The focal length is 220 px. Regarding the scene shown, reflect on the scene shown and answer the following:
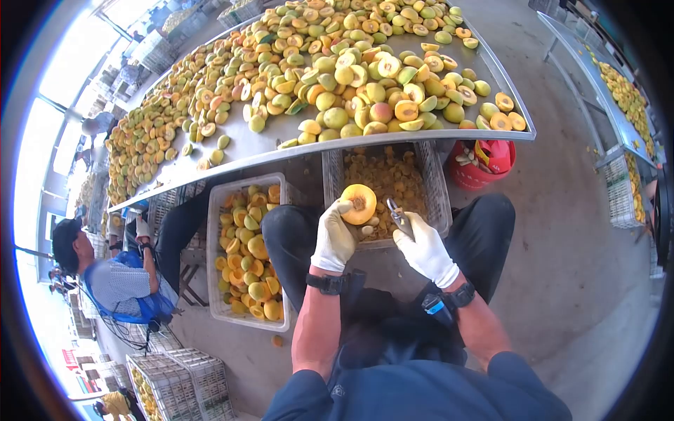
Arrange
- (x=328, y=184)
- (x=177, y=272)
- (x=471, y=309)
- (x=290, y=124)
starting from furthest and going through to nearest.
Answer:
(x=177, y=272), (x=328, y=184), (x=290, y=124), (x=471, y=309)

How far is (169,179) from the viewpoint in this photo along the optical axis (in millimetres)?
637

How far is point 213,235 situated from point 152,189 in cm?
41.8

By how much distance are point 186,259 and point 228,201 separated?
23.41 inches

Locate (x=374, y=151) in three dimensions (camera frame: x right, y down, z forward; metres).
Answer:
(0.128, -0.280, 0.881)

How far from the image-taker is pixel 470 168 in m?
0.639

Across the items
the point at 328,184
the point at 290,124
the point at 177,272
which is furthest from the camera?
the point at 177,272

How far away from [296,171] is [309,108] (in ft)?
1.336

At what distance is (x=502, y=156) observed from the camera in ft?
1.710

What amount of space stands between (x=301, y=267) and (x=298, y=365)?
19.4 cm

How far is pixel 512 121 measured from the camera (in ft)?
1.259

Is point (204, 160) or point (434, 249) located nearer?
point (434, 249)

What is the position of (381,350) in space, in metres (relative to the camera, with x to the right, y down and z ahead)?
(0.073, 0.262, 0.360)

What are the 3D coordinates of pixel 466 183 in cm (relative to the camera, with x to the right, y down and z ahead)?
(46.6, -12.7, 71.8)

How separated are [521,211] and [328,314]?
0.882 meters

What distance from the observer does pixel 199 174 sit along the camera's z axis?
58.1cm

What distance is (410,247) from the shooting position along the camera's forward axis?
1.153ft

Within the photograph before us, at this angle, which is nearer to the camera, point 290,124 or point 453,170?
point 290,124

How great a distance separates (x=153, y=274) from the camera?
1.913 feet

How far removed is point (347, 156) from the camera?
0.905 meters

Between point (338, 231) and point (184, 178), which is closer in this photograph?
point (338, 231)

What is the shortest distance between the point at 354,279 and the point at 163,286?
808mm

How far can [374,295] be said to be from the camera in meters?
0.508
